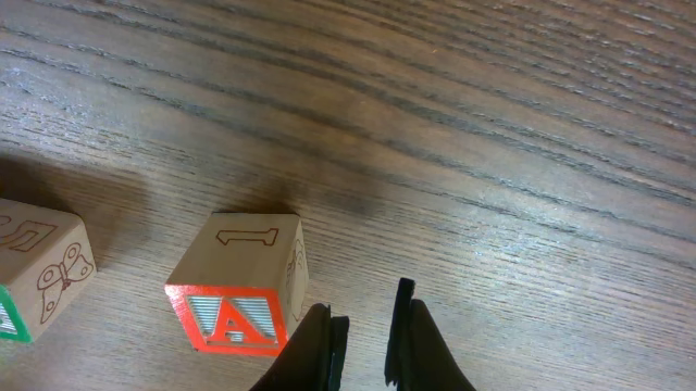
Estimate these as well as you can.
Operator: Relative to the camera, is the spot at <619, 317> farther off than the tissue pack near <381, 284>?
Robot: I don't see the tissue pack anywhere in the frame.
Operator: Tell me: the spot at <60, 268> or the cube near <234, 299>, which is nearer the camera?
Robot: The cube near <234, 299>
